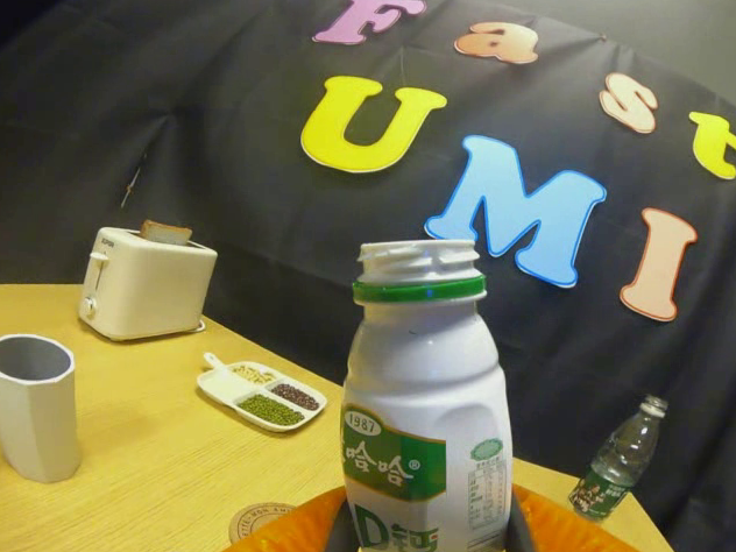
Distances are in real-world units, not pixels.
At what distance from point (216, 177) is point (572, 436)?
1260 mm

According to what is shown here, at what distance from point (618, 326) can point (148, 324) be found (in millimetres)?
1013

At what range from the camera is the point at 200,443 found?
0.389m

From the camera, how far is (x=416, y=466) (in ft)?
0.297

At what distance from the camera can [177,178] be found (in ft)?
3.734

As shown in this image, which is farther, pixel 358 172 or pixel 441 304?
pixel 358 172

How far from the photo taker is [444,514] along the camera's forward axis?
0.294ft

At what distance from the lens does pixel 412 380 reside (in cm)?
9.5

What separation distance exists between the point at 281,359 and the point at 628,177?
3.124ft

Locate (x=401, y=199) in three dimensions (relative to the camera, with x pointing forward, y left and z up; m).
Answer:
(0.876, -0.071, 0.205)

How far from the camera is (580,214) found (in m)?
0.756

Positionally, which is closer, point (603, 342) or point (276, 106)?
point (603, 342)

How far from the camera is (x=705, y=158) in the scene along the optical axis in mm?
677

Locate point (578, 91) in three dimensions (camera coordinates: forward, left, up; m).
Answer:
(0.788, -0.505, 0.594)

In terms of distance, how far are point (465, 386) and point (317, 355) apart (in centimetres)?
82.4

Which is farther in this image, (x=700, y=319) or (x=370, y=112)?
(x=370, y=112)

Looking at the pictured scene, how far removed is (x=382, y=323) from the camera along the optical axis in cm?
10.3

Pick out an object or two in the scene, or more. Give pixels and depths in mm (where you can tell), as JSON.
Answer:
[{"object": "toaster", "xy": [144, 283], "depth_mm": 663}, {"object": "desk", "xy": [148, 488], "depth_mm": 266}, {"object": "small clear bottle", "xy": [620, 473]}, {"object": "coaster", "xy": [255, 516], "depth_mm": 279}, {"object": "cup", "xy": [32, 404]}]
